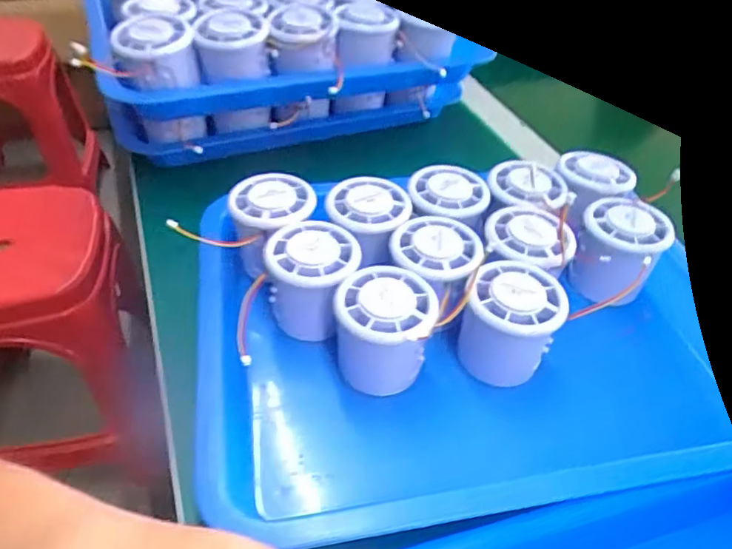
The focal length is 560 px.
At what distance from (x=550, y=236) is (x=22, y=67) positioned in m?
1.210

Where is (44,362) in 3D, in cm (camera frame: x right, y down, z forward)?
(-69.8, 19.0, 121.6)

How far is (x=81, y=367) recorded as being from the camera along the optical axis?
86.7 cm

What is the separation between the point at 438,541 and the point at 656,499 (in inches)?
4.27

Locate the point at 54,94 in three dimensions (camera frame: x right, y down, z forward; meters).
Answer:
(-1.012, -0.585, 1.822)

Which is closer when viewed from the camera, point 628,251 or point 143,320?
point 628,251

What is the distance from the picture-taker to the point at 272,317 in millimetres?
364

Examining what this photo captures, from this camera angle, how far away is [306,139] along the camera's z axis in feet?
1.651

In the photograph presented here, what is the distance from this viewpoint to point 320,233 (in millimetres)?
343

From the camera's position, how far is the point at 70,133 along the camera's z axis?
6.191 feet

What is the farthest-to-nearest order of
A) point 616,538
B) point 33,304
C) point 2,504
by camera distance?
point 33,304 → point 616,538 → point 2,504

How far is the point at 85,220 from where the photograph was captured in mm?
874

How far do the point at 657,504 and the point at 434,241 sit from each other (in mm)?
178

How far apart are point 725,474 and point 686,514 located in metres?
0.027

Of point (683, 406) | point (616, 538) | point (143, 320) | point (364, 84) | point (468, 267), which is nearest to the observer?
point (616, 538)

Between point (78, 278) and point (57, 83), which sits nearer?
point (78, 278)

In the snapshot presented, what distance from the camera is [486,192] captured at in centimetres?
38.4

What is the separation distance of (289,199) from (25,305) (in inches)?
22.80

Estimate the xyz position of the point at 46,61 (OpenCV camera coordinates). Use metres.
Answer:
(-0.985, -0.657, 1.732)

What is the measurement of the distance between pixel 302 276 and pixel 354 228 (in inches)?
2.03

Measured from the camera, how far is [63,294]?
77.3 centimetres

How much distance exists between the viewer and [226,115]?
0.432m

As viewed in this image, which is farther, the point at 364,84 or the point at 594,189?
the point at 364,84
